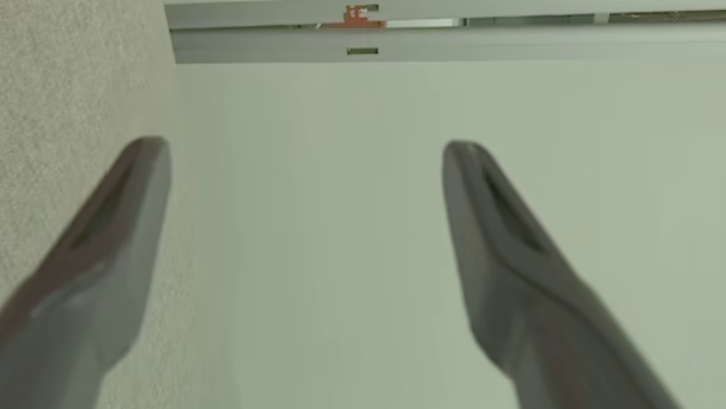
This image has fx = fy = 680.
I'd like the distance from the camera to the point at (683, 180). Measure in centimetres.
About 84.3 cm from the camera.
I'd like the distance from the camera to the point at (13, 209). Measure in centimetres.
About 22.7 cm from the camera.
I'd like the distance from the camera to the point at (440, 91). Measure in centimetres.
About 78.2 cm from the camera.
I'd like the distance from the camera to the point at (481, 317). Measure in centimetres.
About 9.2 cm from the camera.
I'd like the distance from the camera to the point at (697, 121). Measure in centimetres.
About 79.9 cm from the camera.
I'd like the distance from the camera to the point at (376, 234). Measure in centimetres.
About 90.5 cm from the camera.
